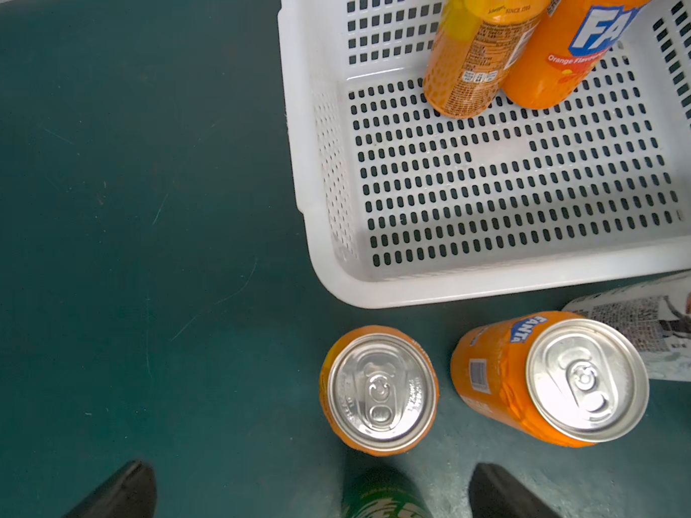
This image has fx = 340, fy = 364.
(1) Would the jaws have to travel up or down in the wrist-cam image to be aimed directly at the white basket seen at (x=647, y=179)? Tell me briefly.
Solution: In the picture, up.
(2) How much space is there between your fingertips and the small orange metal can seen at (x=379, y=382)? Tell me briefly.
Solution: My estimate: 8.4 cm.
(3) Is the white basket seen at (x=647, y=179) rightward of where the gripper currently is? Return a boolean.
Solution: true
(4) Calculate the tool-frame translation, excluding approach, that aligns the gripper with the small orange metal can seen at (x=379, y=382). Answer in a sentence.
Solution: Shift 3.4 cm right and 2.8 cm down.
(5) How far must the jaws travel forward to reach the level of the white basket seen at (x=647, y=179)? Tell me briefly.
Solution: Something like 22.4 cm.
